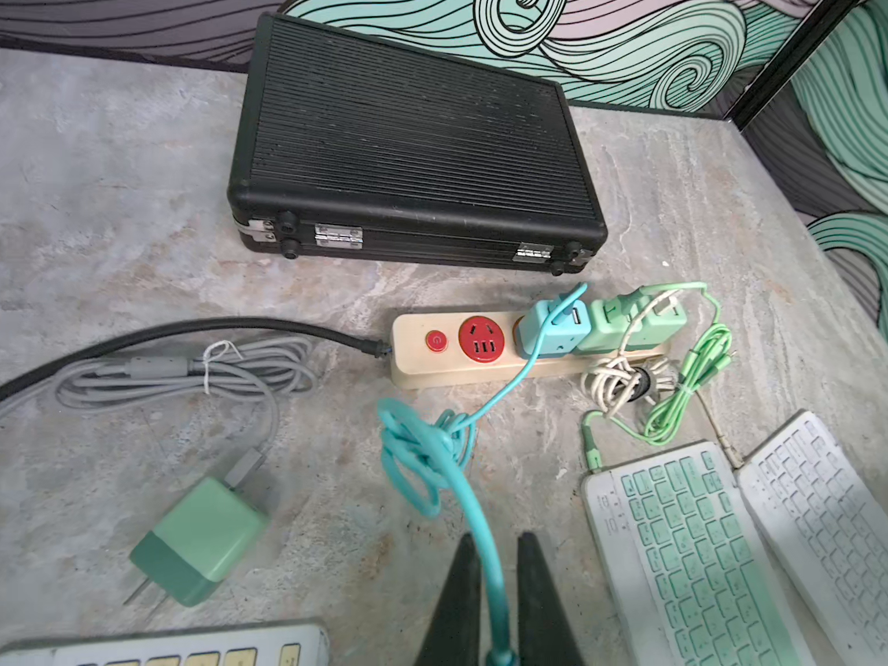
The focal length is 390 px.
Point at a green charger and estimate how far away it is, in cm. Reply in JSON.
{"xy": [188, 554], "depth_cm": 19.8}
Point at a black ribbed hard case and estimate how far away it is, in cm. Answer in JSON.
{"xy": [408, 153], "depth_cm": 31.2}
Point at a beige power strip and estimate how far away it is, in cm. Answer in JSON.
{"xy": [431, 360], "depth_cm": 28.1}
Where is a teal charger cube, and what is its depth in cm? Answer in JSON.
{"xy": [570, 329], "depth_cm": 26.5}
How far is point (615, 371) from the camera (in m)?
0.260
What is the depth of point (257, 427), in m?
0.254
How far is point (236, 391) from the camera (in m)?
0.258
